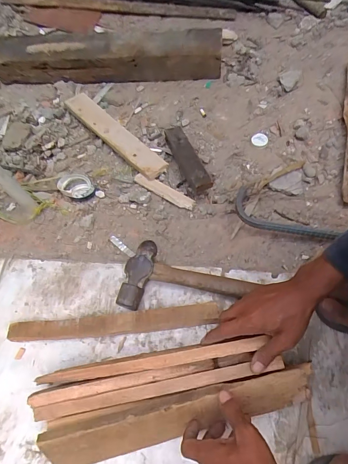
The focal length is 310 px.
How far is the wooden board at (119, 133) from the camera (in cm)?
77.9
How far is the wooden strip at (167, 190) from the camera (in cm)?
69.3
